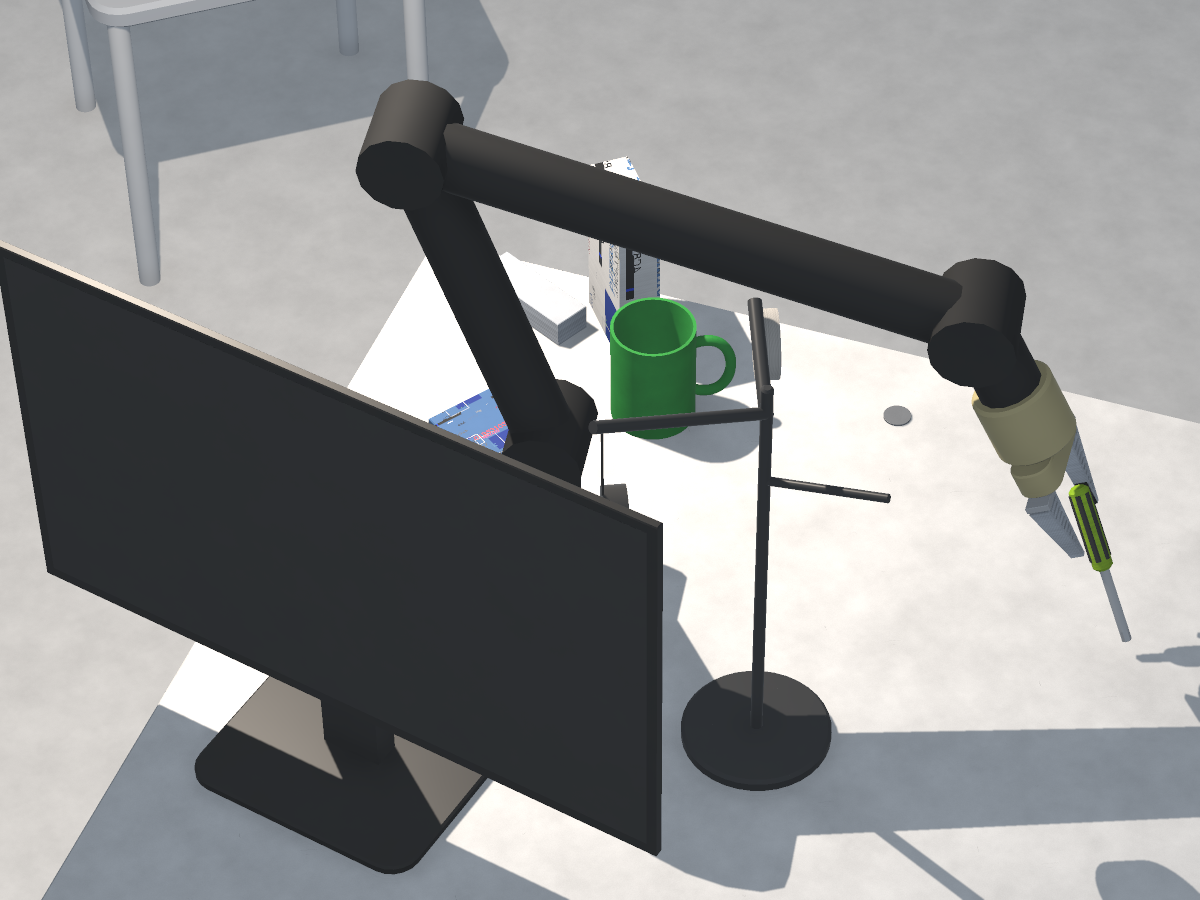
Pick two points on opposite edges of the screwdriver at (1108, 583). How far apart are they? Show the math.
Actual size ~ 14.9 cm
Endpoints: (1076, 485), (1127, 641)
Size in pixels = sqrt((1127 - 1076)**2 + (641 - 485)**2) = 164 px
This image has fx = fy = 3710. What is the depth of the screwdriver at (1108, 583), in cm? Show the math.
Depth = focal length * actual size / size in pixels = 3710 * 14.9 / 164 = 337.1 cm
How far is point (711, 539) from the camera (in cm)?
331.5
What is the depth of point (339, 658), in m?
3.030
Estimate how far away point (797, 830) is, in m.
3.077
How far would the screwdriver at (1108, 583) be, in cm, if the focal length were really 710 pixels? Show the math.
Depth = focal length * actual size / size in pixels = 710 * 14.9 / 164 = 64.5 cm
